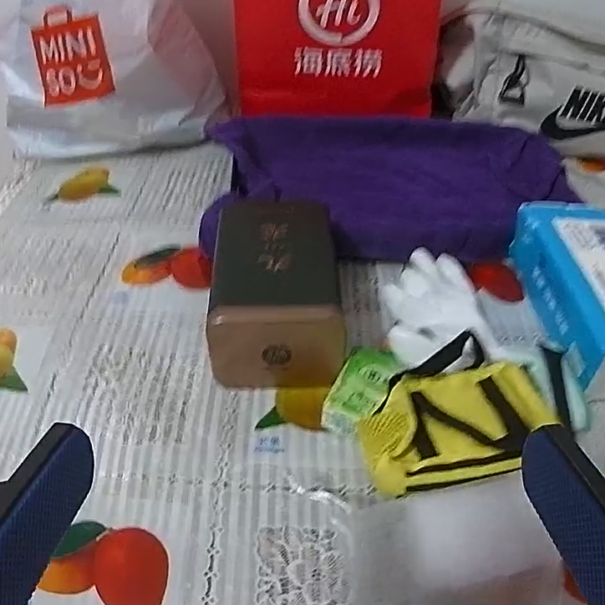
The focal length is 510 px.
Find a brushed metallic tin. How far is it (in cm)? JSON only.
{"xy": [277, 286], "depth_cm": 30.2}
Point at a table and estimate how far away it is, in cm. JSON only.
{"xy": [168, 452], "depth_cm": 28.1}
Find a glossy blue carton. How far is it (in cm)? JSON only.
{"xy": [602, 286], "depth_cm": 31.7}
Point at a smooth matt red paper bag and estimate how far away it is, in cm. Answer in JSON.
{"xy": [338, 11], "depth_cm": 49.9}
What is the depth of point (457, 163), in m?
0.547
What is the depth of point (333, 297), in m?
0.297
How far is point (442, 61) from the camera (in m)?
0.584
